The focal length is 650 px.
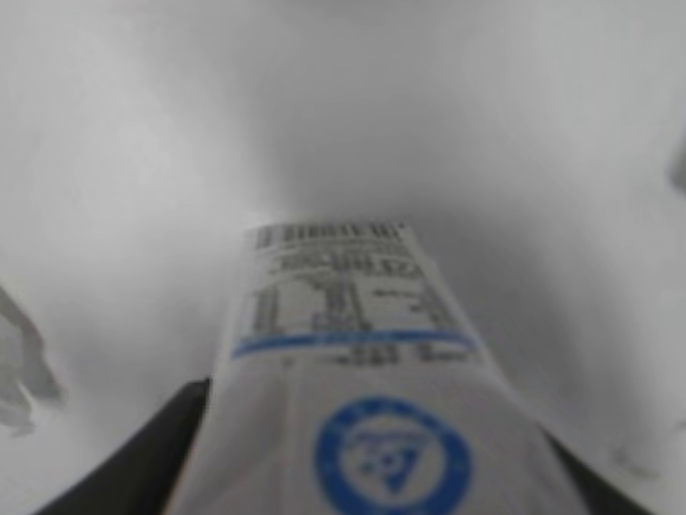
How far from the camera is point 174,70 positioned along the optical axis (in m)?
0.144

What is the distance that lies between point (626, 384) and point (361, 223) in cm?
8.6

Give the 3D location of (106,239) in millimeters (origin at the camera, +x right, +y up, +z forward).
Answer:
(-55, 4, 152)

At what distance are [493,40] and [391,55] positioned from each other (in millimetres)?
24

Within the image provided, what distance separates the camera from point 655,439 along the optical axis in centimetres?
18.5

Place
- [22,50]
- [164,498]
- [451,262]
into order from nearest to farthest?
[164,498] < [22,50] < [451,262]

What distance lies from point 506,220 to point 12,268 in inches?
4.65

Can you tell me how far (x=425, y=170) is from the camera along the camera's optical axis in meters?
0.157

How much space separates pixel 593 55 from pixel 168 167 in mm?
102

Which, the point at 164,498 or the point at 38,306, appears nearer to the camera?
the point at 164,498

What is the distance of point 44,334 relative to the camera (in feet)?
0.513

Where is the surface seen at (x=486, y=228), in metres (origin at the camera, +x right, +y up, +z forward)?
(0.035, 0.007, 0.163)

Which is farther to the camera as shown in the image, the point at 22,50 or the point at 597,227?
the point at 597,227

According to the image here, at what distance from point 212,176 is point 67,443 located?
7.7 cm

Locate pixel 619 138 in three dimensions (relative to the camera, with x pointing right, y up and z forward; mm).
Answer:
(67, 29, 161)

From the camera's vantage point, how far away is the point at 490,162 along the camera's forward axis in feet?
0.519

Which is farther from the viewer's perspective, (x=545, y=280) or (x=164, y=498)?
(x=545, y=280)

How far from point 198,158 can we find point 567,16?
0.090m

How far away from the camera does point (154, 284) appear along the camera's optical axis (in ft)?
0.513

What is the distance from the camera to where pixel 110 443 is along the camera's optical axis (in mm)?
166

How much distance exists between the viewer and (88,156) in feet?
0.482

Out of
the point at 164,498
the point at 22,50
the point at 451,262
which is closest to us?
the point at 164,498

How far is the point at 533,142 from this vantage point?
158 mm
